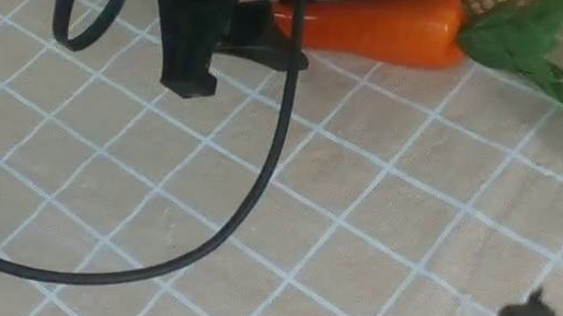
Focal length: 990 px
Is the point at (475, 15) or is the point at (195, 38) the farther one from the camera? The point at (475, 15).
